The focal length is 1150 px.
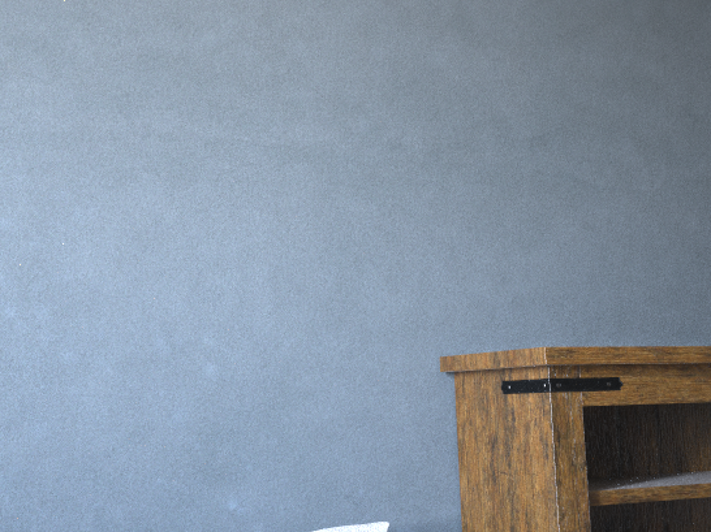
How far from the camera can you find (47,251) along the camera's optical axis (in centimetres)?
258

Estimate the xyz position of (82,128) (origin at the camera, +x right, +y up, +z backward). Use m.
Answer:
(-0.64, 0.32, -2.65)

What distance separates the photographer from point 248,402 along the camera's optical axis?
2762 millimetres

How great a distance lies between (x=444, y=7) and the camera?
3.16 meters

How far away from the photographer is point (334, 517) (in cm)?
283

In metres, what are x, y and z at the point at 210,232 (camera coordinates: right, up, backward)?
(-0.35, 0.08, -2.77)

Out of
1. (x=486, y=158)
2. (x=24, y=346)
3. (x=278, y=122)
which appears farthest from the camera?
(x=486, y=158)

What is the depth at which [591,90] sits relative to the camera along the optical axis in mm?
3362

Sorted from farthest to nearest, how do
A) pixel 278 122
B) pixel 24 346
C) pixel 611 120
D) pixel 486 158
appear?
pixel 611 120, pixel 486 158, pixel 278 122, pixel 24 346

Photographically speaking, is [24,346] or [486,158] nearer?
[24,346]

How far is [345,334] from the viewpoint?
290 cm

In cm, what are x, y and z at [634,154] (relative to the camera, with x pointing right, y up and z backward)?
(82, 33, -340)

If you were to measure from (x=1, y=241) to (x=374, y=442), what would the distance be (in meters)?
1.03

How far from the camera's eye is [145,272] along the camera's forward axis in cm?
268

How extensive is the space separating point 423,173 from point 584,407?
30.0 inches

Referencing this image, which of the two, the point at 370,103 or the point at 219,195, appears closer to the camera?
the point at 219,195

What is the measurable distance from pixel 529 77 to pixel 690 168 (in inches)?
24.1

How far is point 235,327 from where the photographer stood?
277cm

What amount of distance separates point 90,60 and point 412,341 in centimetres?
107

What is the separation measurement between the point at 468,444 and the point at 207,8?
1.27m

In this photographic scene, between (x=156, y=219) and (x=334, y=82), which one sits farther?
(x=334, y=82)

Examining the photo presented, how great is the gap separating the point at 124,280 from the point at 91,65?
514 mm

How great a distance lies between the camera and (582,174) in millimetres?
3306
